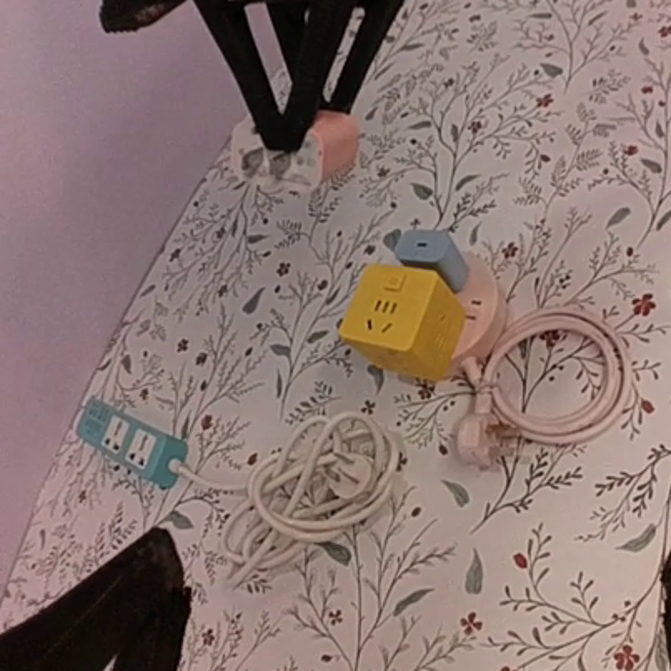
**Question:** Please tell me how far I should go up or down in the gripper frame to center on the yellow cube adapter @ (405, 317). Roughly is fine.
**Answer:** down 9 centimeters

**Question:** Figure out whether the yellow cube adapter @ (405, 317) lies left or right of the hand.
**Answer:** left

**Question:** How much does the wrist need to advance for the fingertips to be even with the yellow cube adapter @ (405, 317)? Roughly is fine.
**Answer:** approximately 26 centimeters

